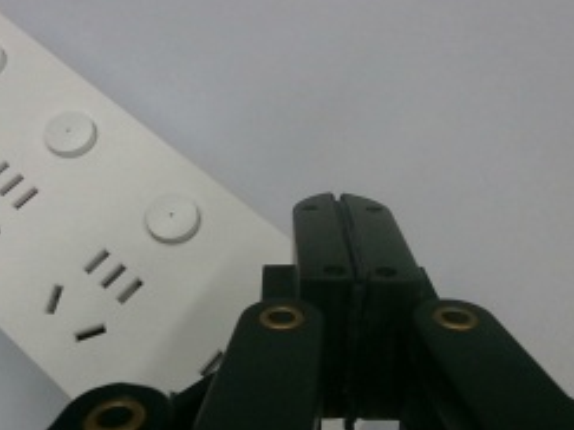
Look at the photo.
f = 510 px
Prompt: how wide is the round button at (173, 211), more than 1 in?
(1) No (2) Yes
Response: 1

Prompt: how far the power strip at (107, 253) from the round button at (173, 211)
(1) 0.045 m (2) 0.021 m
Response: 2

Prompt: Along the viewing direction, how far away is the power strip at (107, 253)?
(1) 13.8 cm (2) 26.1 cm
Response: 1

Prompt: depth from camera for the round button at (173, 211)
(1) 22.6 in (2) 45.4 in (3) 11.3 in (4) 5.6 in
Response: 4

